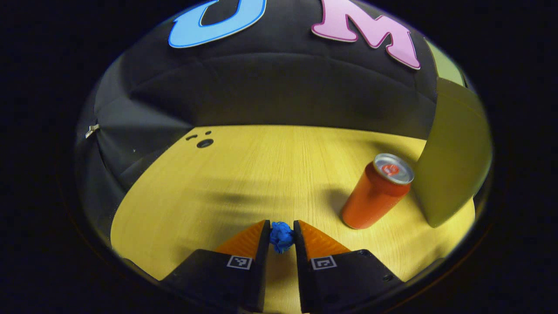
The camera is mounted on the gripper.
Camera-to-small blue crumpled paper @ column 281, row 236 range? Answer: 11.6 centimetres
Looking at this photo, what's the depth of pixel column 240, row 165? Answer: 28.7 centimetres
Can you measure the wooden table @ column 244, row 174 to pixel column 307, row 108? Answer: 25.8 centimetres
